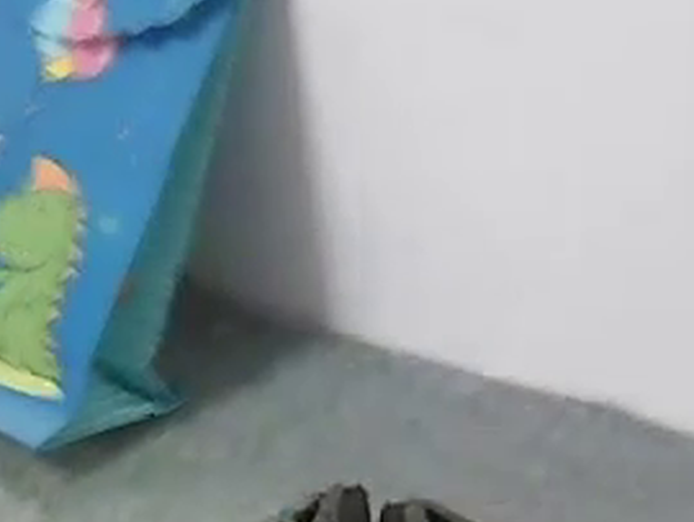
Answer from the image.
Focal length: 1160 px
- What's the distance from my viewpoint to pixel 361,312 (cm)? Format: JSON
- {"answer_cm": 62}
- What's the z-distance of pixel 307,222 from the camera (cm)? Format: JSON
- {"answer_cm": 62}
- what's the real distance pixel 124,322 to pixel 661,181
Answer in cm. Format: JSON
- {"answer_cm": 25}
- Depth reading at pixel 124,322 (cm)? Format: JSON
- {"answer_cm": 55}
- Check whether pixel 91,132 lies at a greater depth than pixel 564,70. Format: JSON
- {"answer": true}
